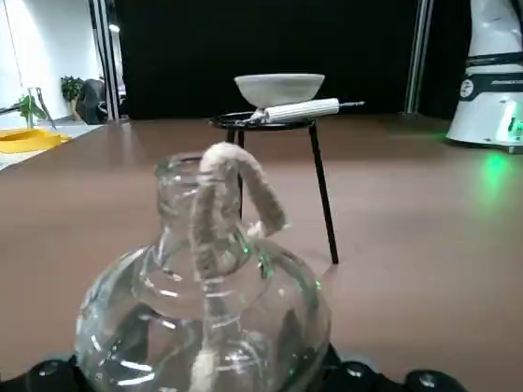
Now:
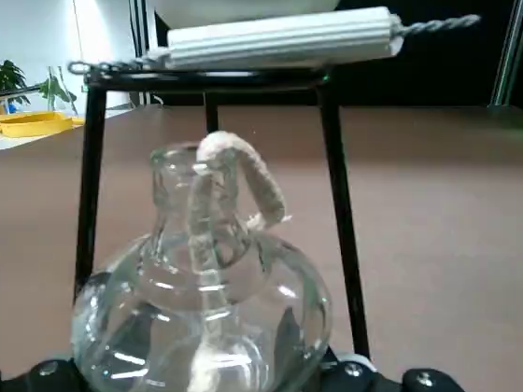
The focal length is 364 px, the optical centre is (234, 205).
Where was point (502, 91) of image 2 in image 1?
[412, 101]
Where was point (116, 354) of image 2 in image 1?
moved
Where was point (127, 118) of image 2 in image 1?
[103, 133]
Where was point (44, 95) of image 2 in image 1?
[22, 114]
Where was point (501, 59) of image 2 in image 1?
[408, 76]
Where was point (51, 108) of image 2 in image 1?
[30, 125]
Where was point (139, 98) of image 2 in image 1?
[106, 113]
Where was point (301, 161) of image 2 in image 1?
[268, 161]
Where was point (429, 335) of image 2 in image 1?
[360, 239]
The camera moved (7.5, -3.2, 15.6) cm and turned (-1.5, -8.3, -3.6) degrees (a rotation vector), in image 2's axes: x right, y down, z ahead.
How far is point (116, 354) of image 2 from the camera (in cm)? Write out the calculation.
In image 1: it moved, so can't triangulate
Depth by eye ≈ 10.5 cm
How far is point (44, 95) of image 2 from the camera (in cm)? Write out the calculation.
In image 1: (22, 114)
Lens distortion: small
With the camera's turn undone = (22, 114) rotated by (1.5, 8.3, 3.6) degrees = (92, 100)
Parallax in x = 92 - 44 = 48 px
Pixels from centre = 92 - 234 = -142 px
Depth = (focal length * move right - pixels from centre * move ahead) / parallax = (364 * 7.5 - (-142) * 15.6) / 48 = (2730 - (-2215.2)) / 48 = 4945.2 / 48 = 103.0 cm
